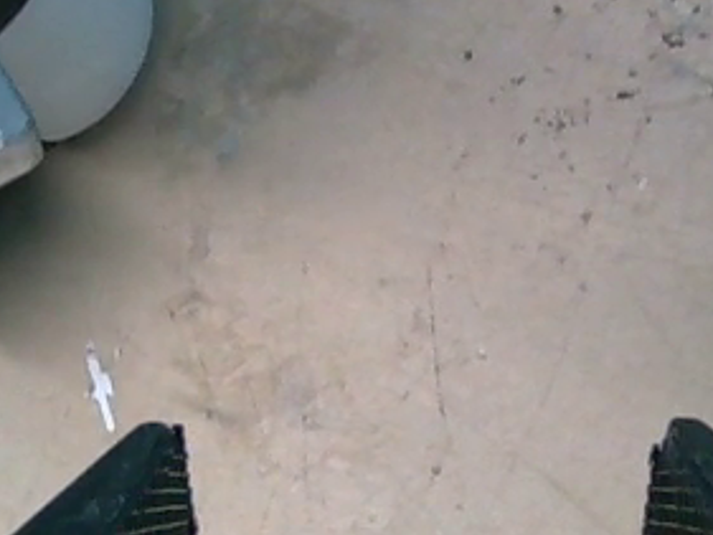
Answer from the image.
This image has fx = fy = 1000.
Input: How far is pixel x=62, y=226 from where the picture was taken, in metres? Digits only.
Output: 0.413
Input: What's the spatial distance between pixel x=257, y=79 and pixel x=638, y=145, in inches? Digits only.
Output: 6.2
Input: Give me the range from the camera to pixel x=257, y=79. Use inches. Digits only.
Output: 15.7
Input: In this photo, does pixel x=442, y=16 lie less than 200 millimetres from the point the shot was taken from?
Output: No
